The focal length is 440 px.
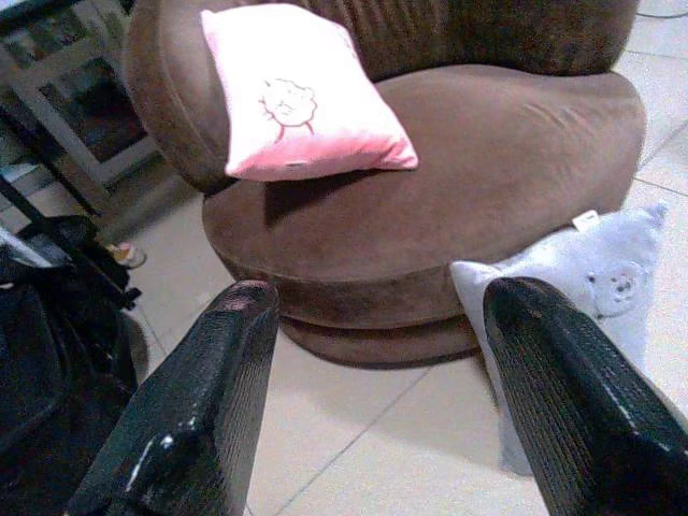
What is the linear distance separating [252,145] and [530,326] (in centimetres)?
55.6

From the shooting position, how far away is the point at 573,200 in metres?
0.62

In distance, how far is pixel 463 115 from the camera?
74.5 cm

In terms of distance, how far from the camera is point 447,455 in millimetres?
782

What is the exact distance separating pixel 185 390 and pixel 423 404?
845mm

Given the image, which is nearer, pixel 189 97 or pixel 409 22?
pixel 189 97

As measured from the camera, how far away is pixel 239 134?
0.60 m

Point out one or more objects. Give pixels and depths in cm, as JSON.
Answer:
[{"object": "grey pillow", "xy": [581, 280], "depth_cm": 56.0}]

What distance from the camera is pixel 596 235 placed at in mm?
573

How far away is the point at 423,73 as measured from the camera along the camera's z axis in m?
0.93

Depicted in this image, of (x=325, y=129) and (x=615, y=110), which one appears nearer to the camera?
(x=325, y=129)

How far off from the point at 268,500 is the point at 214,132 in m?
0.68

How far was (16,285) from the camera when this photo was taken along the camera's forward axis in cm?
107.9

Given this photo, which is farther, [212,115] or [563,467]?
[212,115]

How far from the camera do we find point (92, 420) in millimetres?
873

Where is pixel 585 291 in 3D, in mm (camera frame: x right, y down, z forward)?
(302, 41, 561)

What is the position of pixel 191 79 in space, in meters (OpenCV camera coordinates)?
(-0.266, -0.306, 0.740)

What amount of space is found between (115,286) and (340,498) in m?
0.83
